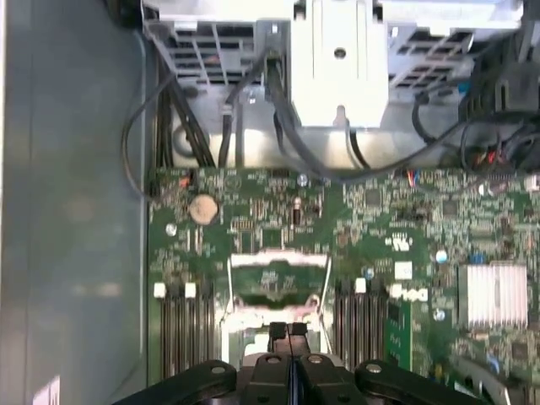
[request] Looking at this photo, what's the depth of the spot at pixel (x=201, y=221)? (Unit: centimetres)
[reply] About 23.6 centimetres
[request] Say the depth of the spot at pixel (x=524, y=162). (Unit: centimetres)
[reply] About 25.1 centimetres
[request] What's the distance to the spot at pixel (x=437, y=123) from the camera position? (Unit: centimetres)
[reply] About 26.3 centimetres
[request] Could you estimate how far the spot at pixel (x=417, y=256) is from the camera? (Unit: centimetres)
[reply] About 24.5 centimetres
[request] Looking at this photo, what's the depth of the spot at pixel (x=192, y=314)? (Unit: centimetres)
[reply] About 23.6 centimetres
